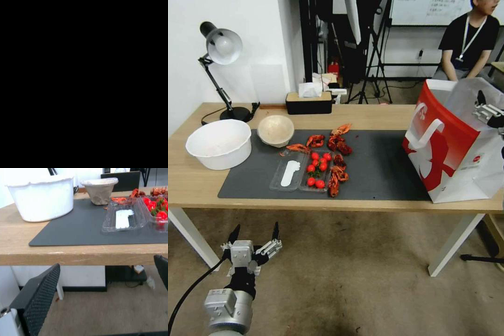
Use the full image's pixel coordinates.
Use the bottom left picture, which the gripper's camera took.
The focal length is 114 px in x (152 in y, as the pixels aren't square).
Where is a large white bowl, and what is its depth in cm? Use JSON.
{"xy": [43, 197], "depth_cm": 33.3}
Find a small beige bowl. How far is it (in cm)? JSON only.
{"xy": [99, 189], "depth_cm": 40.2}
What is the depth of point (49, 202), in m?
0.346
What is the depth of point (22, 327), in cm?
7.1
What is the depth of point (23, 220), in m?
0.398
